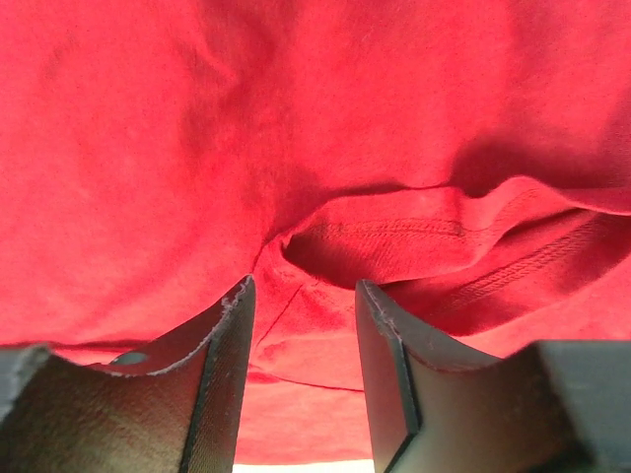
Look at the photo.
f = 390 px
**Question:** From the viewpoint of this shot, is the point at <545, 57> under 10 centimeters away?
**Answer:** no

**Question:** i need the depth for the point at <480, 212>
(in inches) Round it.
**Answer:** In camera coordinates, the point at <480, 212> has a depth of 6 inches.

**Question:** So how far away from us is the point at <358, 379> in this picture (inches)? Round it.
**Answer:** Relative to the camera, the point at <358, 379> sits at a depth of 9 inches.

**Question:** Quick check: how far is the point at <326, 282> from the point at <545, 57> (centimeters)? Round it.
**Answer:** The Euclidean distance from the point at <326, 282> to the point at <545, 57> measures 12 centimeters.

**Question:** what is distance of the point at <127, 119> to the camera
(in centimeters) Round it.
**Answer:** Looking through the camera, the point at <127, 119> is about 16 centimeters away.

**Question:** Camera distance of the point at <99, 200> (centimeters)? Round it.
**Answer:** The point at <99, 200> is at a depth of 17 centimeters.

